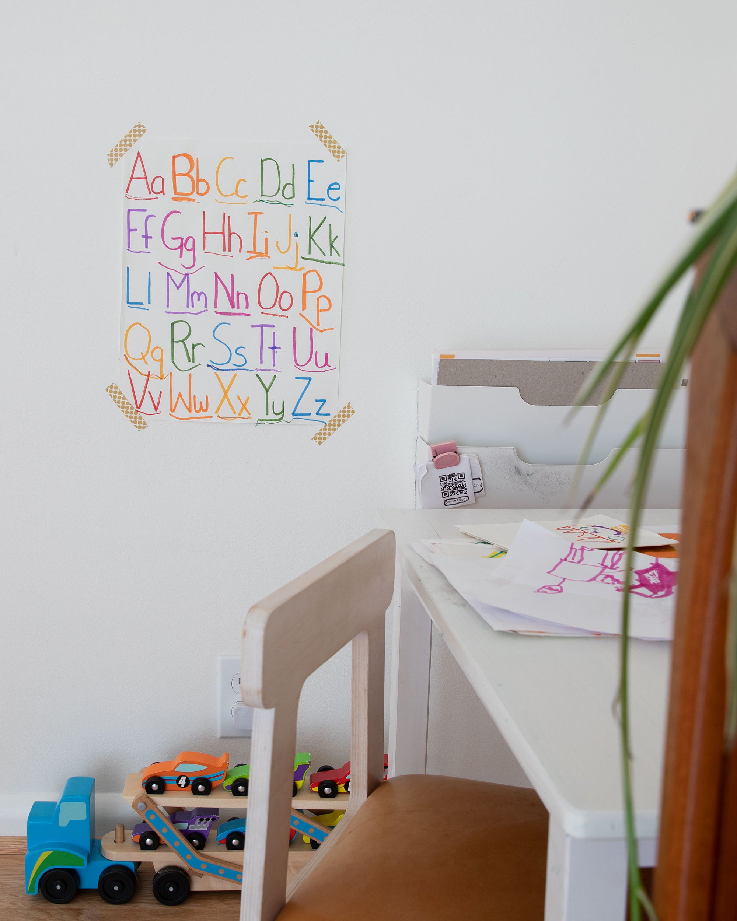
Seen from the camera, the white file organizer lies at a depth of 1.38 m.
The distance separating the desk leg at pixel <409, 684> and the white file organizer at pixel <549, 446> is roughly 0.38 m.
Between the spot at <288, 89> and the desk leg at pixel <409, 684>, the object deeper in the scene is the spot at <288, 89>.
The camera sees the white paper sheet at pixel <230, 278> at a depth of 1.43 m.
